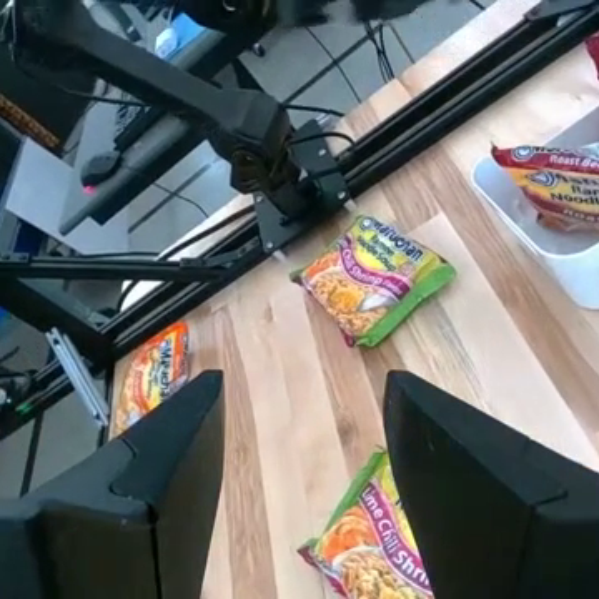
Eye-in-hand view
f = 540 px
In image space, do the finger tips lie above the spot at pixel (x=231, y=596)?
yes

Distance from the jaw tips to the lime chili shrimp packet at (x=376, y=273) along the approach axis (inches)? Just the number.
15.9

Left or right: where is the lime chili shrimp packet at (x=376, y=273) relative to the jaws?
right

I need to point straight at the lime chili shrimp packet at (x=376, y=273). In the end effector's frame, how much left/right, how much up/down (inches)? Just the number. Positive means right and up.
(4.2, -4.0)

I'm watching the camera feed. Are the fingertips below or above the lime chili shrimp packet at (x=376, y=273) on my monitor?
below

